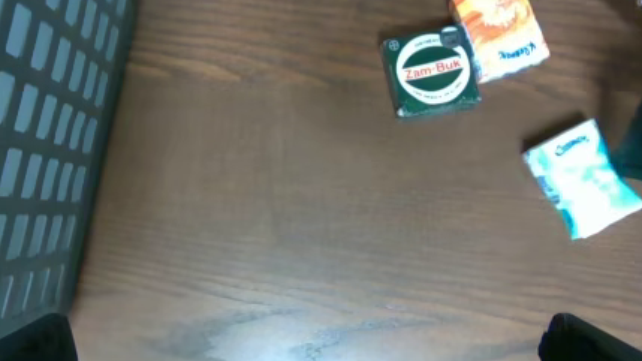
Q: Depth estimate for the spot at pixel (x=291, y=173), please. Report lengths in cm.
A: 39.3 cm.
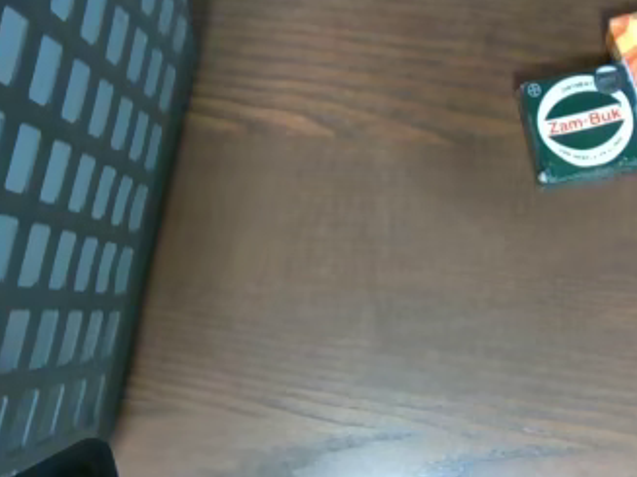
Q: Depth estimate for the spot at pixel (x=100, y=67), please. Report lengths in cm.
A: 30.6 cm.
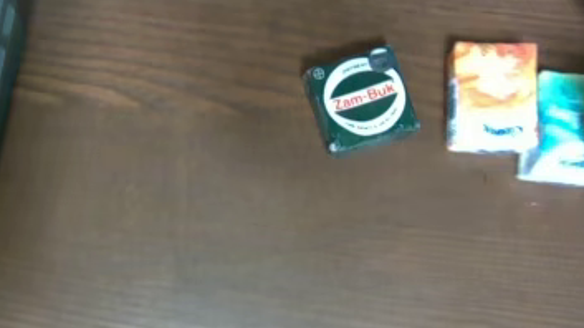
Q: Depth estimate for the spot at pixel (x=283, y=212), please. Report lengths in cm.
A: 39.1 cm.
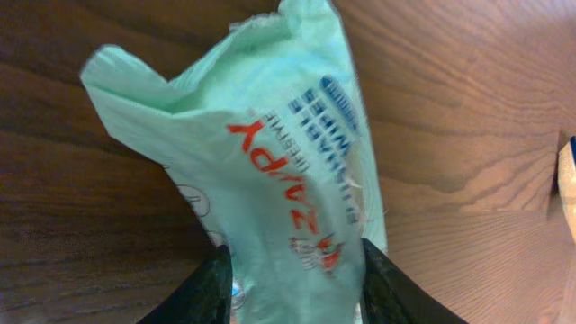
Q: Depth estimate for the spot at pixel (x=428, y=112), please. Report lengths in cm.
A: 16.4 cm.
